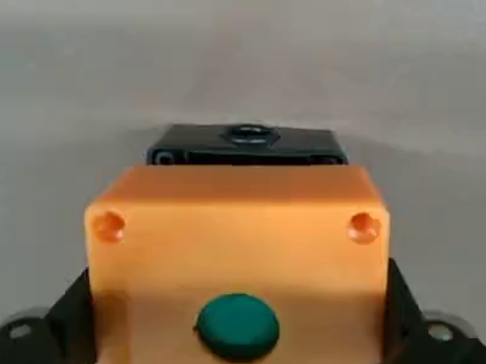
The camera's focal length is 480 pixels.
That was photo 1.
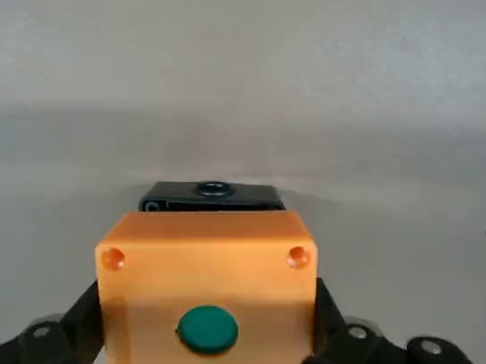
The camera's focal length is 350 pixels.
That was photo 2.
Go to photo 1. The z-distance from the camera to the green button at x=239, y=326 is 5 inches.
